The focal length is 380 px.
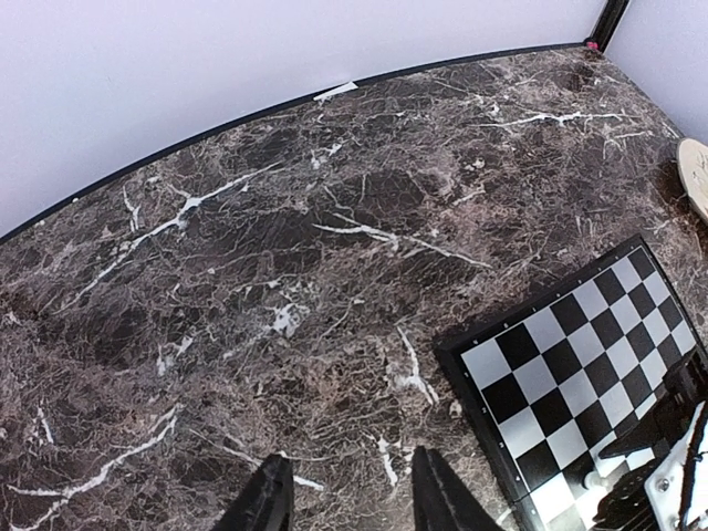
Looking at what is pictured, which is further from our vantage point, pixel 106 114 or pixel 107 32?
pixel 106 114

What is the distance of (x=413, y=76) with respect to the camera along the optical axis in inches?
18.00

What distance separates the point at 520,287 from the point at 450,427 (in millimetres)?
144

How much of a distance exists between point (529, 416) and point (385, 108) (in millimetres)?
363

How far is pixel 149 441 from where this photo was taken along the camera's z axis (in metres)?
0.268

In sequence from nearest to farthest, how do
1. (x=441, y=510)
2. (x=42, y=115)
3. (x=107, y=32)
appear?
(x=441, y=510) < (x=107, y=32) < (x=42, y=115)

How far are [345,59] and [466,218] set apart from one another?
0.259 meters

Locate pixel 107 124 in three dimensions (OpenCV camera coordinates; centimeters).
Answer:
(-26.9, -16.2, 35.4)

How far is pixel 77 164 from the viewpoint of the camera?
0.372 m

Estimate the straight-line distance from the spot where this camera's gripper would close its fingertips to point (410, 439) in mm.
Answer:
204

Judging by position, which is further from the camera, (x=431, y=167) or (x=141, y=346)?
(x=431, y=167)

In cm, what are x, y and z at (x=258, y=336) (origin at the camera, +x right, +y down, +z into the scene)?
(-7.2, 5.9, 31.0)

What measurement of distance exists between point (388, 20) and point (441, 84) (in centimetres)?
11.0

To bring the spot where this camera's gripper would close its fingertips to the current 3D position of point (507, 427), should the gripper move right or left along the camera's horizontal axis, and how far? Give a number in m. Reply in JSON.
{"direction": "right", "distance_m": 0.124}

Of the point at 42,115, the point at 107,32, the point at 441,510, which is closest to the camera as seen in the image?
the point at 441,510

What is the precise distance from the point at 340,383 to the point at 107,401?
0.212 metres

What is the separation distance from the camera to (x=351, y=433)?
0.906 feet

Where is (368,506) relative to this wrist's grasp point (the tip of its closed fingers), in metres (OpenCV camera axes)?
(0.016, 0.128, 0.158)

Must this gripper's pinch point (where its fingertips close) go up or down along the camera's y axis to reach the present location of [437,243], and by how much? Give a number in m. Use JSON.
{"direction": "up", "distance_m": 0.075}

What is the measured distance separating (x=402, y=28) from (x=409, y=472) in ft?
1.631

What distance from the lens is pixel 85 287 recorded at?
32.9 centimetres

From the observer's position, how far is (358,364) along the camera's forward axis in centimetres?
30.0

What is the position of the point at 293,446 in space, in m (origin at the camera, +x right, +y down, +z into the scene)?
(-0.039, 0.139, 0.271)

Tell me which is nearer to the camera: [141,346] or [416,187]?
[141,346]

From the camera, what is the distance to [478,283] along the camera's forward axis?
1.080 feet

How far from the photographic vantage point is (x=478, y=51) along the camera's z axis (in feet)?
1.668

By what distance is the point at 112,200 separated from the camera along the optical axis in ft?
1.232
